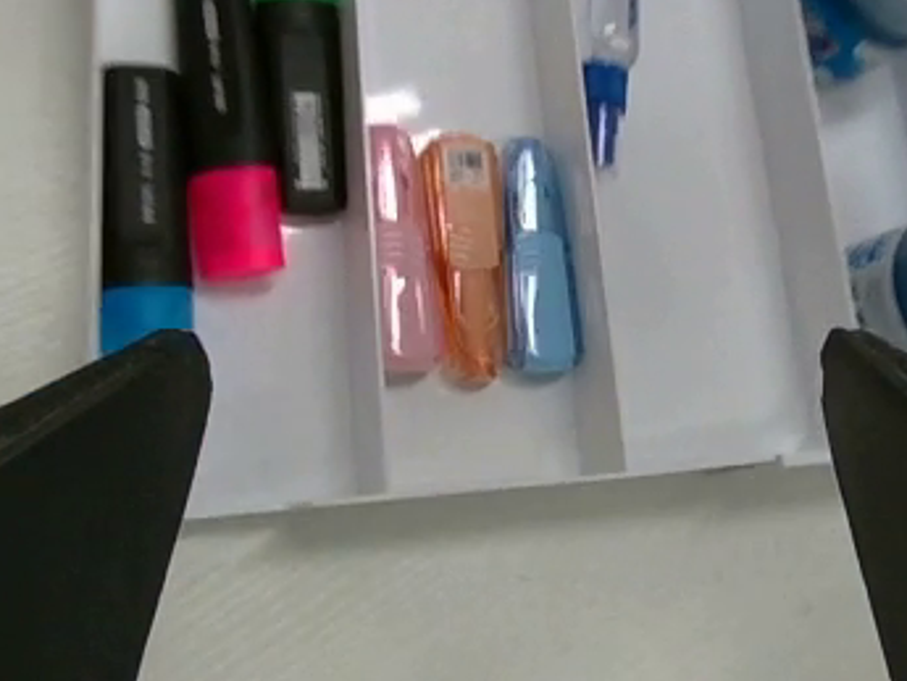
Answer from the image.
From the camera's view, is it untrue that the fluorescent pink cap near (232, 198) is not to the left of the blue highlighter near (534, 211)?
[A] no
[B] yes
[B]
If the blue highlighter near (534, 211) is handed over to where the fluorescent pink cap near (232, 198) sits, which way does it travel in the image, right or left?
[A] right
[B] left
[B]
